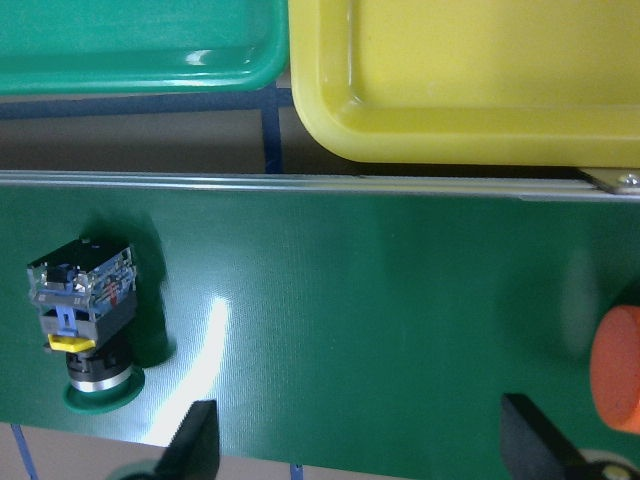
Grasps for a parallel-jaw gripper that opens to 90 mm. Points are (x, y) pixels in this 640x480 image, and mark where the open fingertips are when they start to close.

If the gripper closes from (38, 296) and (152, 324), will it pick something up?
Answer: Yes

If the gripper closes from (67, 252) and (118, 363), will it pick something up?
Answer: No

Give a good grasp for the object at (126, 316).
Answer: [[28, 309], [172, 352]]

